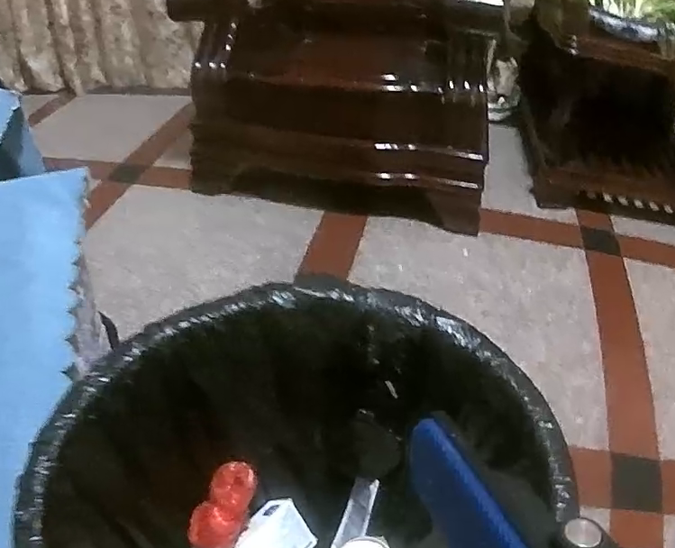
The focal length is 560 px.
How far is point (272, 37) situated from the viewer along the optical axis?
1591 mm

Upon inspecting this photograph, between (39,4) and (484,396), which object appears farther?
(39,4)

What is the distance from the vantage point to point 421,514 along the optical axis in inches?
17.49

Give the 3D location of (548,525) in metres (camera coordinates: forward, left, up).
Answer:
(0.084, -0.039, -0.042)

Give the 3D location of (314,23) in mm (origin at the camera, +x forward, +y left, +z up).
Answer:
(1713, 43, 822)

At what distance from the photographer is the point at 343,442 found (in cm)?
46.9

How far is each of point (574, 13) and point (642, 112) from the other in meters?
0.451

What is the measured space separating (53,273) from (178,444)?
21.7 centimetres

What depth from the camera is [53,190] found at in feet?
1.912

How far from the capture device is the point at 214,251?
134.2 centimetres

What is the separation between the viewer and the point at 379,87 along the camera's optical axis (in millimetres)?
1272

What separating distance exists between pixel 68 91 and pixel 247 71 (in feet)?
4.811

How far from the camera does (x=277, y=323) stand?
16.41 inches

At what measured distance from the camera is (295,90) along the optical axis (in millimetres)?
1313

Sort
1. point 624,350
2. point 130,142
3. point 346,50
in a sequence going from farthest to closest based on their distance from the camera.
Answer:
point 130,142
point 346,50
point 624,350

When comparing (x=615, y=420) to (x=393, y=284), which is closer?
(x=615, y=420)

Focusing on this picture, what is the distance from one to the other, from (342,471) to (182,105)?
191.6 centimetres

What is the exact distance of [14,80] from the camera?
2.307 metres

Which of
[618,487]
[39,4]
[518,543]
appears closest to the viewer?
[518,543]

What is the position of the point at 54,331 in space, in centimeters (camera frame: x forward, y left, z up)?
(42.7, 23.9, -5.1)

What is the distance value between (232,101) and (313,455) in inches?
42.99

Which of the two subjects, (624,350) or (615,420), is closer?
(615,420)

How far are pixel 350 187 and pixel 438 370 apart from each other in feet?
4.006
